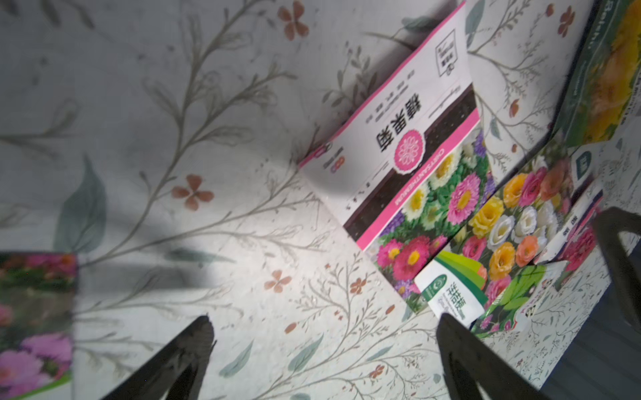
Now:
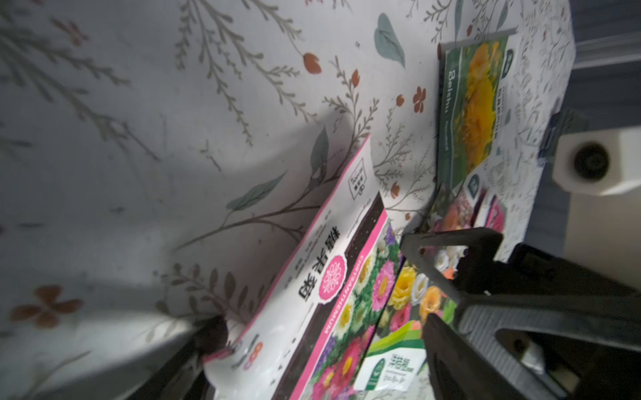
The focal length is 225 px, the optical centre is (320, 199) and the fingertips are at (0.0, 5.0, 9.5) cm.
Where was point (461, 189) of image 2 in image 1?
[570, 157]
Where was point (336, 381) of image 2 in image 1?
[400, 263]
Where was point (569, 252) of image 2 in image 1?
out of view
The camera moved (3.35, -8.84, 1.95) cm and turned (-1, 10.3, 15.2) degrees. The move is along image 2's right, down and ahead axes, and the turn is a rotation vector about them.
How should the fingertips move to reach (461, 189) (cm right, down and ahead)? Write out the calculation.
In image 1: (570, 157)
Lens distortion: small
With the camera's turn undone = (570, 157) rotated by (1, -10.3, -15.2) degrees = (479, 110)
Parallax in y = 110 - 189 = -79 px
Pixels from centre = 110 - 199 = -89 px
Depth = (focal length × move down - pixels from centre × move ahead) / parallax = (225 × (-8.84) - (-89) × 1.95) / (-79) = (-1989 - (-173.55)) / (-79) = -1815.45 / (-79) = 23.0 cm
Right of the camera = (x - centre x) × depth / focal length = (461 - 320) × 23.0 / 225 = 14.4 cm
Down from the camera = (y - centre y) × depth / focal length = (189 - 199) × 23.0 / 225 = -1.0 cm
From the fingertips = (right, down, depth) - fingertips = (14.4, -1.0, 23.0) - (0.0, 5.0, 9.5) = (14.4, -6.0, 13.5) cm
Between the fingers? no
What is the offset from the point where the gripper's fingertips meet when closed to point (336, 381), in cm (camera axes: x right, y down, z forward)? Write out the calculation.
In image 1: (400, 263)
Lens distortion: small
With the camera's turn undone = (400, 263) rotated by (1, -10.3, -15.2) degrees = (369, 239)
Parallax in y = 239 - 381 = -142 px
Pixels from centre = 239 - 199 = 40 px
Depth = (focal length × move down - pixels from centre × move ahead) / parallax = (225 × (-8.84) - 40 × 1.95) / (-142) = (-1989 - 78) / (-142) = -2067 / (-142) = 14.6 cm
Right of the camera ≈ 1.0 cm
Down from the camera ≈ 11.1 cm
From the fingertips = (right, down, depth) - fingertips = (1.0, 11.1, 14.6) - (0.0, 5.0, 9.5) = (1.0, 6.1, 5.1) cm
Between the fingers? no
